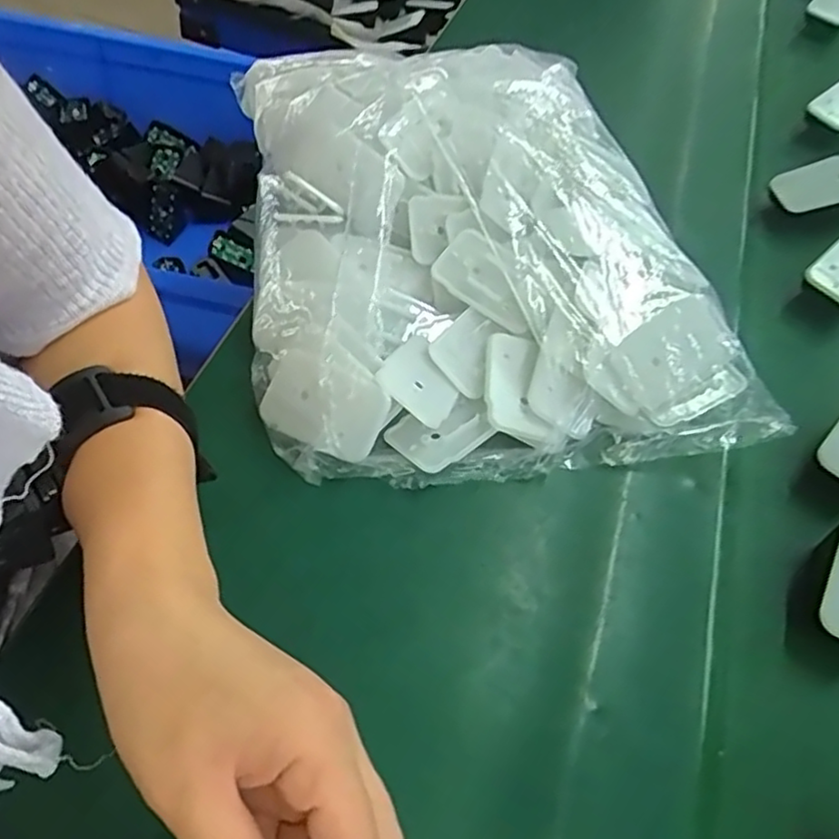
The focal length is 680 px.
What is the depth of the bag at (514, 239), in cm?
43.2
